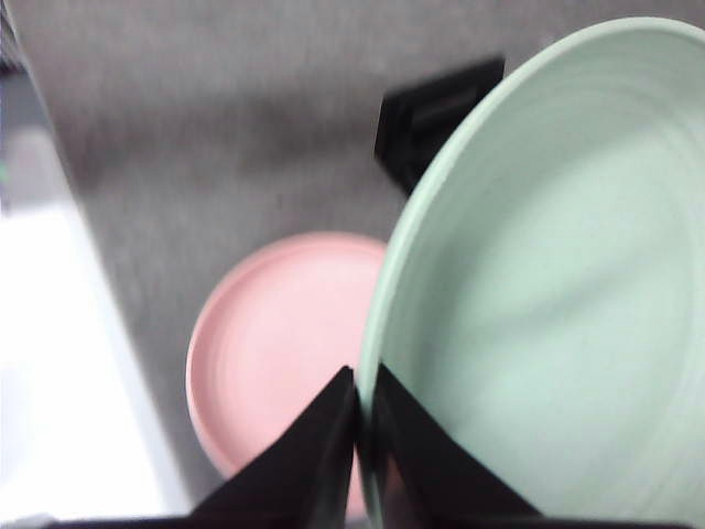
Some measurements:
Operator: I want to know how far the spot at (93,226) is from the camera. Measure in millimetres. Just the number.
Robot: 425
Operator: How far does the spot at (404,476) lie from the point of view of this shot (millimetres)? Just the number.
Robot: 76
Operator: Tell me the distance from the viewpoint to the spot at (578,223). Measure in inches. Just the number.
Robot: 6.2
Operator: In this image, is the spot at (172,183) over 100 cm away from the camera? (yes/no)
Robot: No
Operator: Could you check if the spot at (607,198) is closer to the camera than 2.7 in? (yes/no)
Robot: No
